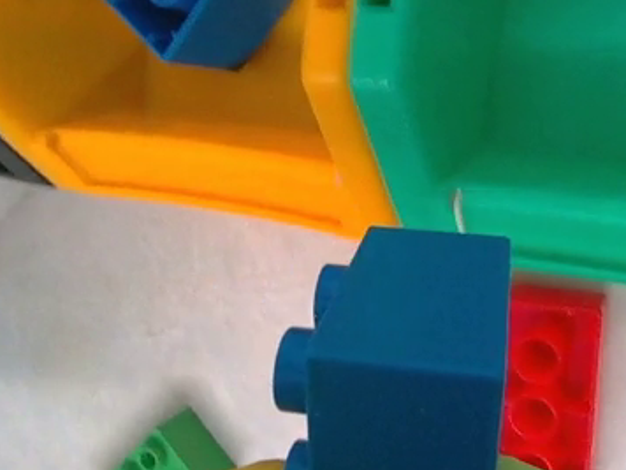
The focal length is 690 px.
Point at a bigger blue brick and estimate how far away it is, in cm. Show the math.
Location: (396, 377)
Opposite edges: (309, 439), (496, 448)
Size in pixels = sqrt((496 - 309)**2 + (448 - 439)**2) = 187 px
Actual size ~ 1.9 cm
Depth = focal length * actual size / size in pixels = 690 * 1.9 / 187 = 7.0 cm
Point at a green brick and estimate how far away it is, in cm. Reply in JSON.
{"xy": [180, 453], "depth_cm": 23.9}
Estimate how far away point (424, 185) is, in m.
0.148
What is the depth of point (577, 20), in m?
0.180
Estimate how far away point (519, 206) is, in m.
0.150
